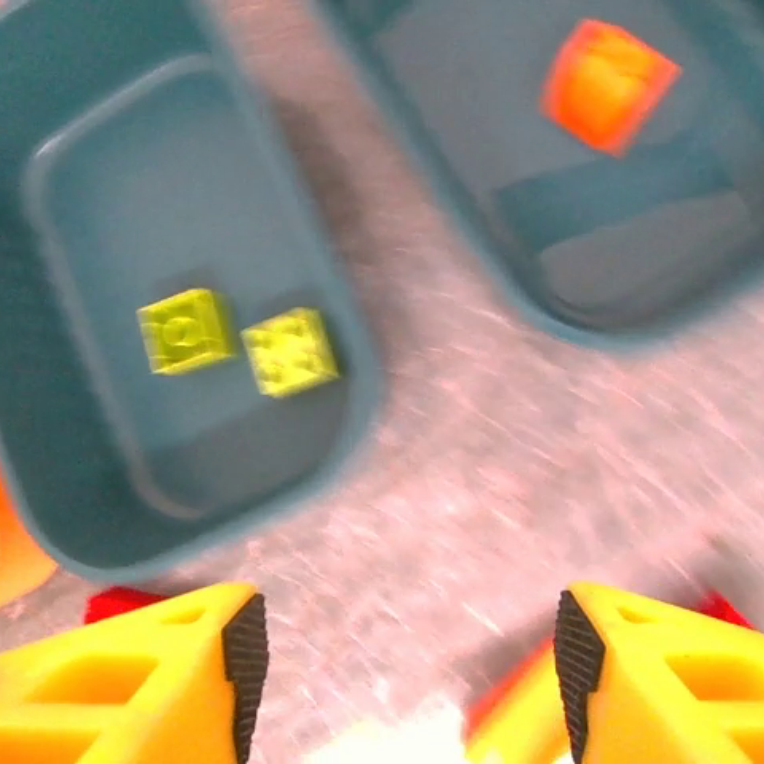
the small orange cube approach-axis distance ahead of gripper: 20 centimeters.
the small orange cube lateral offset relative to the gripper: 8 centimeters right.
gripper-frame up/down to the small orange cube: 7 centimeters up.
